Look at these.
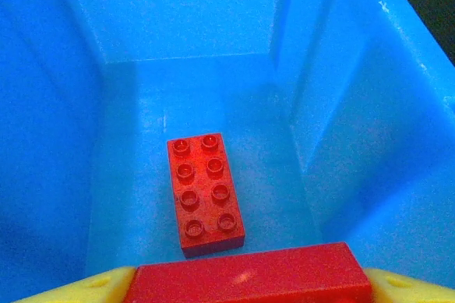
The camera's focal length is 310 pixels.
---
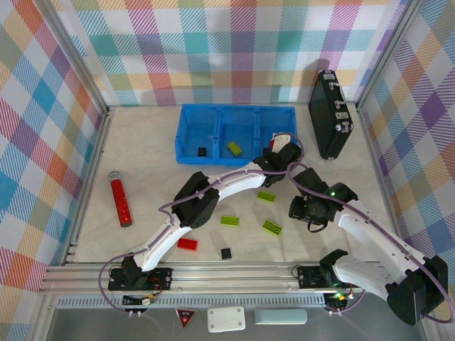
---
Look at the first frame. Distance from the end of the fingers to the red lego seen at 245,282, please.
0.7 in
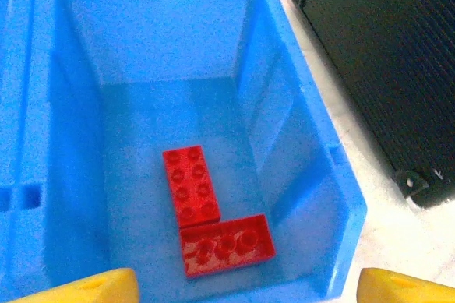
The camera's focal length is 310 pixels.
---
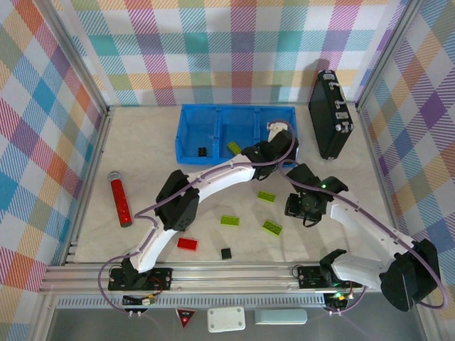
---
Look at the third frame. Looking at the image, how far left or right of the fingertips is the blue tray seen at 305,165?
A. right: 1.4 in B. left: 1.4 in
A
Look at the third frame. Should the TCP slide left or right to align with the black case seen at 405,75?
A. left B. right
B
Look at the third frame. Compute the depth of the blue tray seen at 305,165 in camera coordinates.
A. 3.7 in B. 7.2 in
B
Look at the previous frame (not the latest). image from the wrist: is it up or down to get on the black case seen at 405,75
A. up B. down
A
